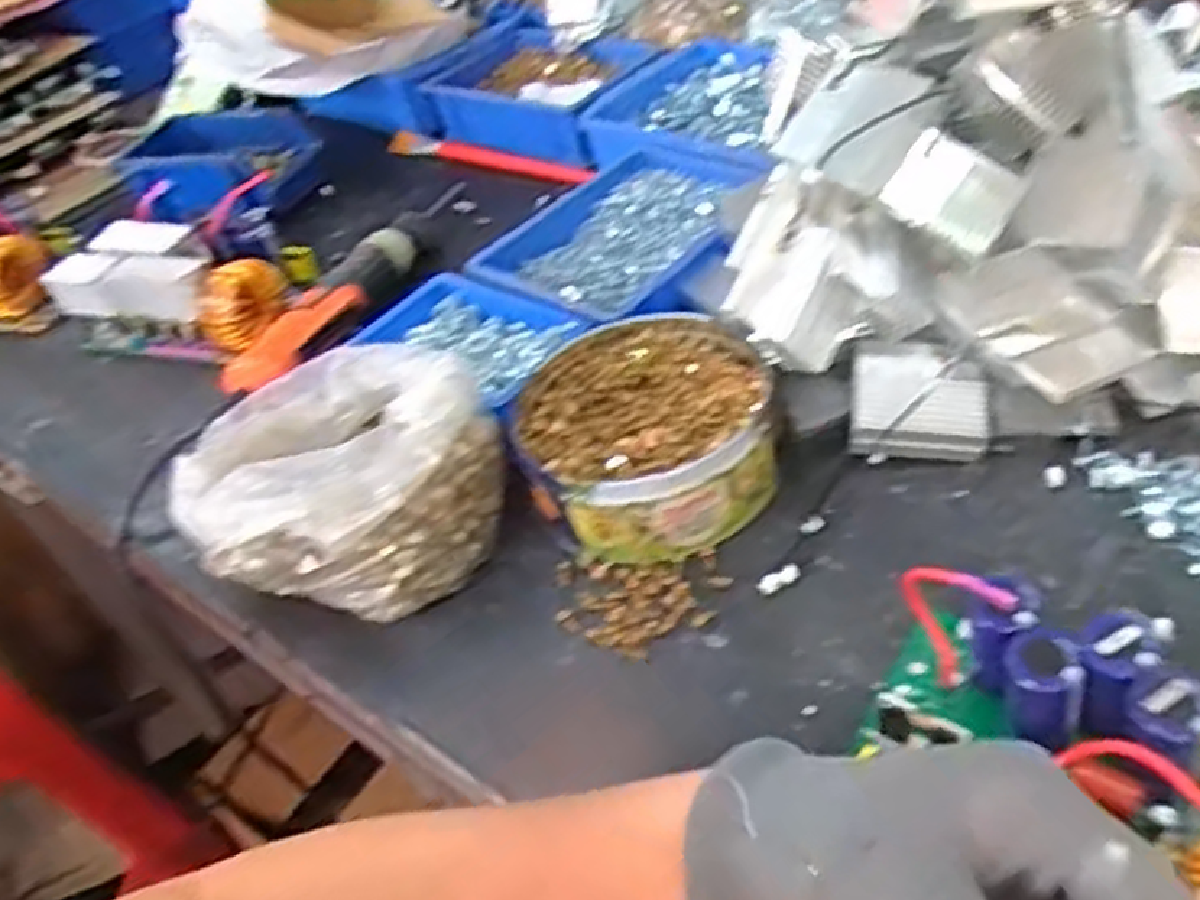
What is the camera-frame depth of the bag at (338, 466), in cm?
57.9
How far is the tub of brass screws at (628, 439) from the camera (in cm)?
60.5
